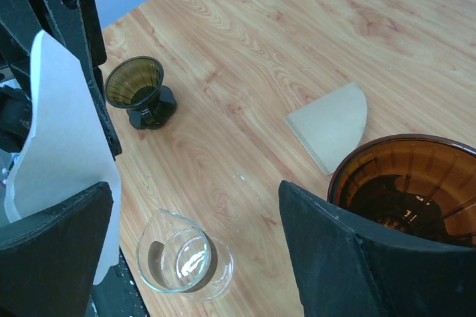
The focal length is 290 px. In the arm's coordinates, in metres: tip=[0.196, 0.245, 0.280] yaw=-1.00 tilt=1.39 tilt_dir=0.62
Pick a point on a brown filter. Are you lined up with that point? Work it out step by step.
Brown filter: at (406, 181)
Going straight down, the gripper lands at: (241, 264)
Offset right in the image: about 0.143 m
Offset up in the image: about 0.028 m
Image right, in the arm's axes = (cos(yaw), sin(yaw)) = (cos(-1.00), sin(-1.00)) = (0.540, -0.841)
Image up, in the arm's axes = (-sin(yaw), cos(yaw)) = (0.841, 0.540)
Move = offset right * image right + offset up * image up = 0.143 * (0.540, -0.841) + 0.028 * (0.841, 0.540) = (0.101, -0.105) m
Goal = tip + move = (0.196, 0.245) + (0.101, -0.105) = (0.297, 0.140) m
Distance to move = sqrt(0.101^2 + (-0.105)^2) = 0.146 m
Lined up (within 0.02 m)? 0.146 >= 0.02, so no
